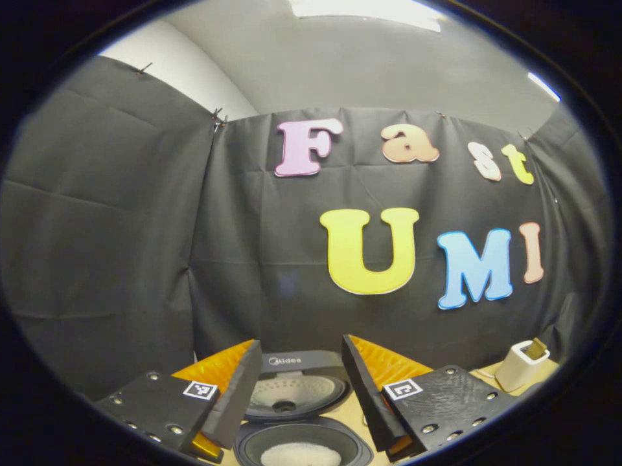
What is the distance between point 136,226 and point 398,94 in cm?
281.0

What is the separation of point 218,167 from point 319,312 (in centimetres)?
88.1

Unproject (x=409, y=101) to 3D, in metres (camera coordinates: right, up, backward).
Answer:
(1.231, 1.833, -1.845)

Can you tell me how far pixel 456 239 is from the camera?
638 mm

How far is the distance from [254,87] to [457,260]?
2966mm

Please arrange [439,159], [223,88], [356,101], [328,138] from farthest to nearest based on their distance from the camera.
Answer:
1. [356,101]
2. [223,88]
3. [328,138]
4. [439,159]

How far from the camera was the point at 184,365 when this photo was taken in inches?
23.48

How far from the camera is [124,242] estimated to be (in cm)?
50.5

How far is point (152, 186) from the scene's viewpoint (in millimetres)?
638

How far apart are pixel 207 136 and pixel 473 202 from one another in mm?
1381

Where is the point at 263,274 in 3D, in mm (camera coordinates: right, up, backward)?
(-180, -177, -755)

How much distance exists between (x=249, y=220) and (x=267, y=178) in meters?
0.231

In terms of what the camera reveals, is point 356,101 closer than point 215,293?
No

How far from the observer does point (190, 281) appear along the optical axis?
0.762 meters

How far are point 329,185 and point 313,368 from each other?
730 mm

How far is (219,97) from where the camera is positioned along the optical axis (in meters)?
1.628

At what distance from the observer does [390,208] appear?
2.410ft

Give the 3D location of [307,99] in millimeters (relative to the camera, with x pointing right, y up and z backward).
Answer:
(-25, 2014, -2207)

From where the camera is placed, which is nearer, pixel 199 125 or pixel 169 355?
pixel 169 355

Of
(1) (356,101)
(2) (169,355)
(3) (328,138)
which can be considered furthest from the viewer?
(1) (356,101)

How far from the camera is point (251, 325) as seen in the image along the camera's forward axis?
2.334 ft

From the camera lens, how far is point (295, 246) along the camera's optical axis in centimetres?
76.4

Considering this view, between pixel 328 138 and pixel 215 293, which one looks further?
pixel 328 138
